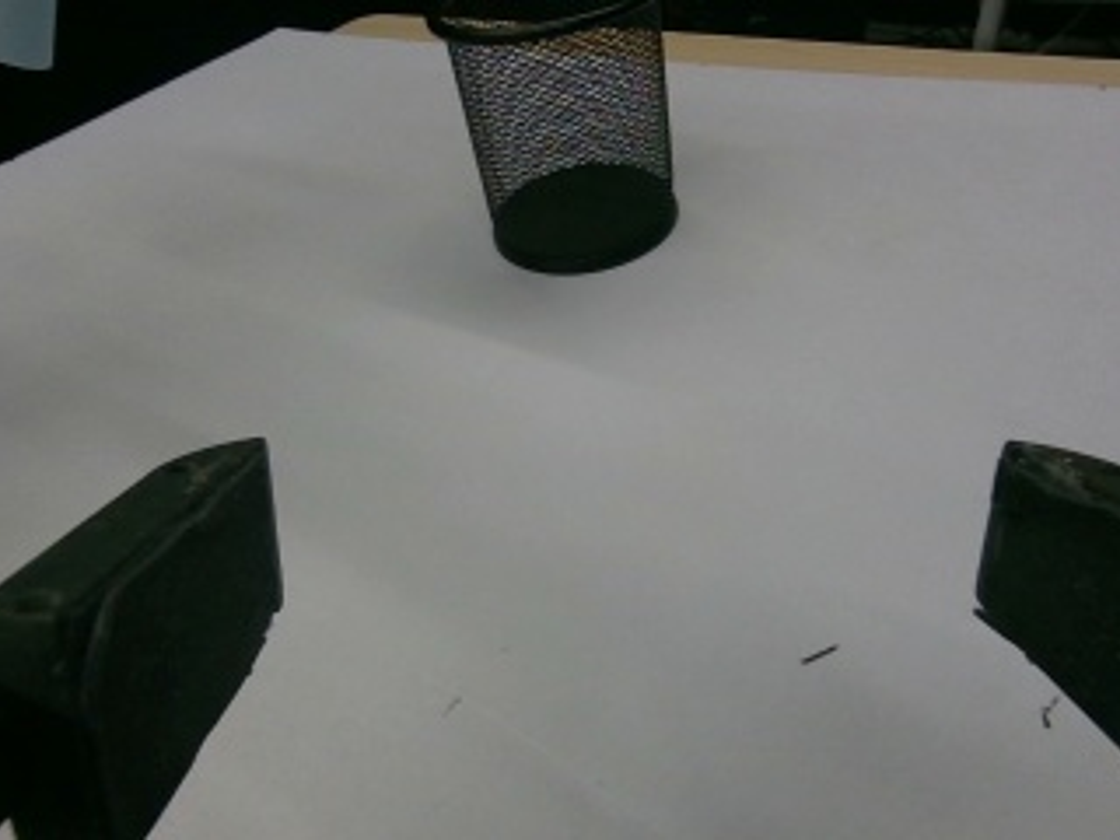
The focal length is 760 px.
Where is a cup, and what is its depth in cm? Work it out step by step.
Pixel: (572, 141)
Edge pixels: (473, 141), (665, 125)
Size in pixels = sqrt((665 - 473)^2 + (141 - 125)^2) = 193 px
Actual size: about 7.3 cm
Depth = focal length * actual size / size in pixels = 760 * 7.3 / 193 = 28.7 cm
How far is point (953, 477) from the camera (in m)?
0.215
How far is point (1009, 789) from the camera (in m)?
0.158
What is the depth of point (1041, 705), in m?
0.169
